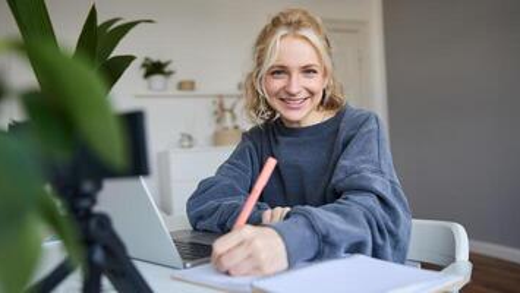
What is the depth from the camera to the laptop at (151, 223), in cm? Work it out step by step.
Edges: (105, 181), (205, 263)
Actual size across the view ≈ 19.6 cm
Size in pixels = √((205 - 105)² + (263 - 181)²) = 129 px
Focal length ≈ 530 px
Depth = focal length · actual size / size in pixels = 530 · 19.6 / 129 = 80.5 cm
